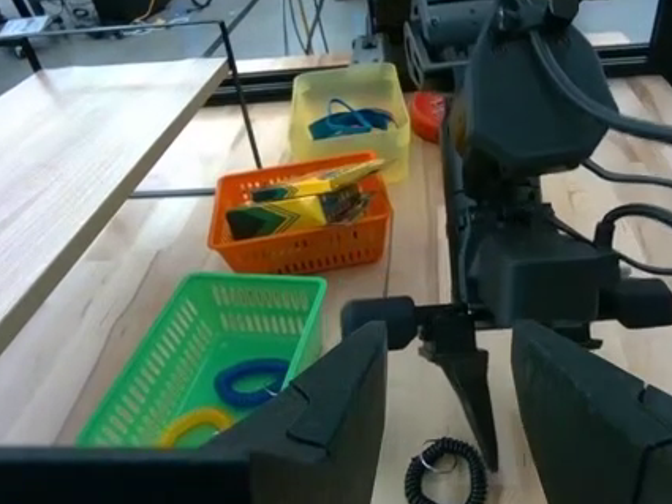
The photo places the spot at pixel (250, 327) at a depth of 0.412 m.
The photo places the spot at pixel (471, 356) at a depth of 0.269 m.
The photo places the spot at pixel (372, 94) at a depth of 0.669 m.
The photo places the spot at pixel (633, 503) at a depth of 0.058 m.
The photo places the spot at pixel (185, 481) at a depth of 0.037 m.
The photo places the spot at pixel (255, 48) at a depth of 3.128 m.
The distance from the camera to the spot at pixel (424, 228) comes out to 0.492 m.
